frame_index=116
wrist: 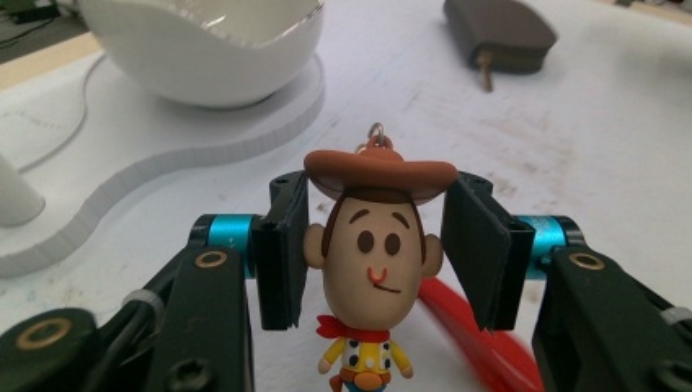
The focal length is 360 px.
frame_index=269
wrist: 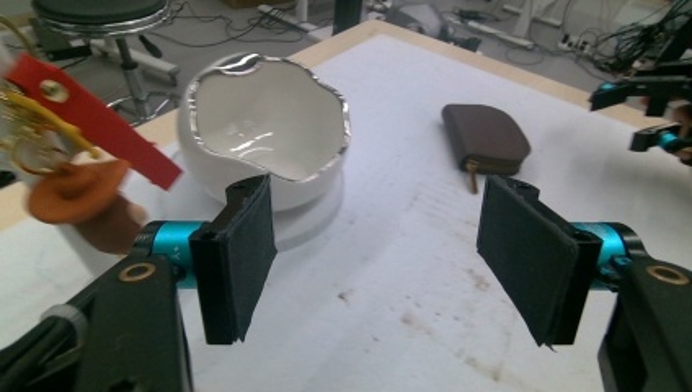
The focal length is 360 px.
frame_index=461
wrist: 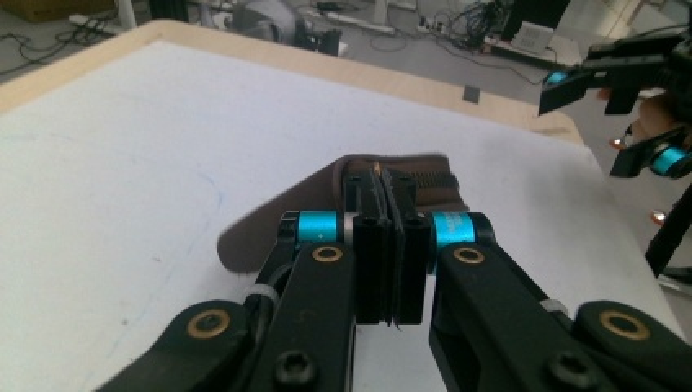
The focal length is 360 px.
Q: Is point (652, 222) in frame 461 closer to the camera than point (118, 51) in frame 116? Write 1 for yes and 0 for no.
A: 0
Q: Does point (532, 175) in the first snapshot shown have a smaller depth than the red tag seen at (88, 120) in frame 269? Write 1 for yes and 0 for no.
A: 0
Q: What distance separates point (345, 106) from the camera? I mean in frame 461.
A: Approx. 359 millimetres.
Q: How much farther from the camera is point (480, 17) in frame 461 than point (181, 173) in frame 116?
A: 2232 millimetres.
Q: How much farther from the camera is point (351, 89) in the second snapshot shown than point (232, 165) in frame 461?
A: 225 millimetres.
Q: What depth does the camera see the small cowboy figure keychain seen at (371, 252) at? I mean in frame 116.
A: Approx. 81 millimetres.
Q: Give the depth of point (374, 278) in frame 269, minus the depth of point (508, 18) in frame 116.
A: -45 millimetres.
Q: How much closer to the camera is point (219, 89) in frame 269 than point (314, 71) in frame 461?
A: 169 millimetres.
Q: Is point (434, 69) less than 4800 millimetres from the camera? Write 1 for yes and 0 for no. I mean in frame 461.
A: 1
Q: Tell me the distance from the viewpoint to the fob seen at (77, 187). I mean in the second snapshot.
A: Approx. 165 millimetres.
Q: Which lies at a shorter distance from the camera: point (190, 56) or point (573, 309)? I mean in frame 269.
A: Point (573, 309).
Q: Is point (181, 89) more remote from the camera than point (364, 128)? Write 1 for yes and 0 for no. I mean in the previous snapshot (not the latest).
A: 1
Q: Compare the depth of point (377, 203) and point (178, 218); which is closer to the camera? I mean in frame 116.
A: Point (377, 203).
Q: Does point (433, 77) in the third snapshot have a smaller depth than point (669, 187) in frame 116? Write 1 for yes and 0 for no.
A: 0
